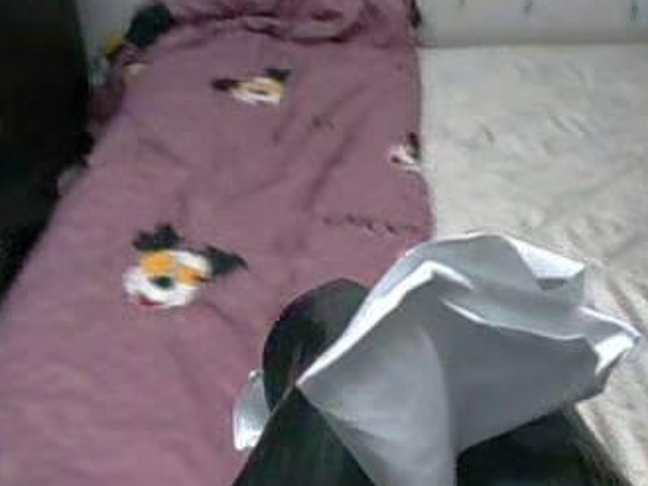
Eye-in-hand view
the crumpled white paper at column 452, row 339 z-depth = 60 mm
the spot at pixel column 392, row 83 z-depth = 1171 mm
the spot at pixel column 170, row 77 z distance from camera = 1216 mm
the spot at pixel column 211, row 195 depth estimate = 906 mm
